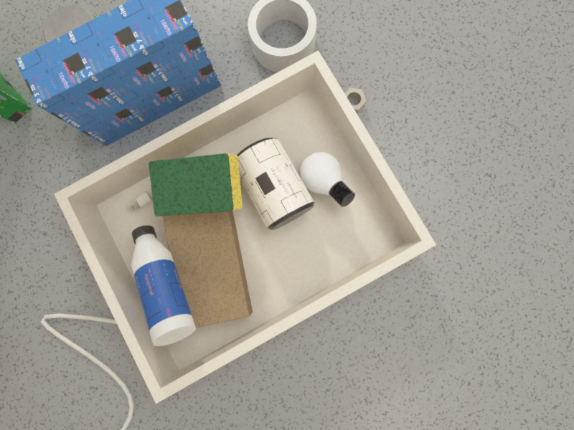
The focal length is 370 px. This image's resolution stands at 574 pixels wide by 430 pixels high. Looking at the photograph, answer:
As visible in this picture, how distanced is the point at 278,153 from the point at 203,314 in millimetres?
238

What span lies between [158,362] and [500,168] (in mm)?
556

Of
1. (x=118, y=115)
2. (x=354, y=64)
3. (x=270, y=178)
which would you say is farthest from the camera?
(x=354, y=64)

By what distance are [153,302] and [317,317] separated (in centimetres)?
22.7

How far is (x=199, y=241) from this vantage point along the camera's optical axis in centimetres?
51.0

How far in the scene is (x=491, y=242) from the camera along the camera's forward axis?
1.779 ft

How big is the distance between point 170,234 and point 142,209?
82 mm

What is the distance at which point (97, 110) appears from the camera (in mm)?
483

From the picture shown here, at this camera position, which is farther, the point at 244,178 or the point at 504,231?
the point at 504,231

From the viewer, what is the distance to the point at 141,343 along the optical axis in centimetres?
47.4

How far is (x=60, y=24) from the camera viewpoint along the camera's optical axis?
19.37 inches

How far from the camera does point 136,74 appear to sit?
0.457 m

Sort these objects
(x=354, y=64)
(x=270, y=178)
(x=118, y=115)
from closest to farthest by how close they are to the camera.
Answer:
(x=270, y=178)
(x=118, y=115)
(x=354, y=64)

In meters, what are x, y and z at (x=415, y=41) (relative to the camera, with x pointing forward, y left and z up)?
(0.580, -0.200, 0.270)

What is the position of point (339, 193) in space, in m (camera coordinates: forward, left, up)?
(0.497, -0.069, 0.029)

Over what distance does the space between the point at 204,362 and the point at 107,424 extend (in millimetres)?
194

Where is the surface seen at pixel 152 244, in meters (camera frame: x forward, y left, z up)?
(0.484, 0.175, -0.039)

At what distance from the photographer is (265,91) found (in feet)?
1.649

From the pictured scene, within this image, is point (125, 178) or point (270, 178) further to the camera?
point (125, 178)

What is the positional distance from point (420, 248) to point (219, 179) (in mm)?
265

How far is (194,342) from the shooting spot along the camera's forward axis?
535 mm

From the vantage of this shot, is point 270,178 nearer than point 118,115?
Yes

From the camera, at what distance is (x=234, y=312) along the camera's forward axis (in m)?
0.498
